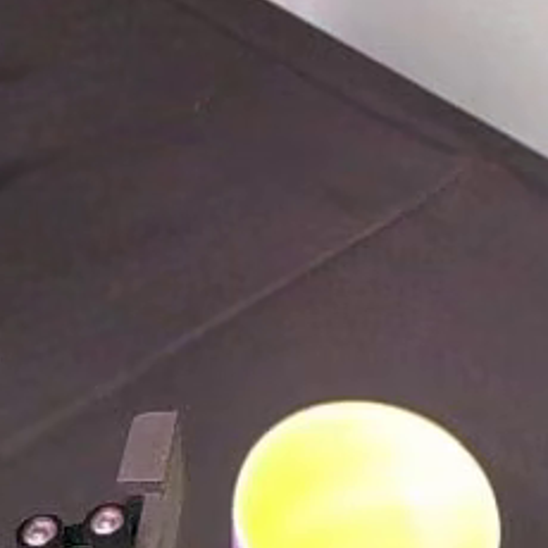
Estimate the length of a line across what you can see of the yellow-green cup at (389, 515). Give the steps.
True size ≈ 6.4 cm
Opposite edges: (233, 533), (496, 503)
Size in pixels = √((496 − 233)² + (533 − 503)²) = 265 px
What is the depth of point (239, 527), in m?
0.23
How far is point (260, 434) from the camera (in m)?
0.35
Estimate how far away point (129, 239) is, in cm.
43.9
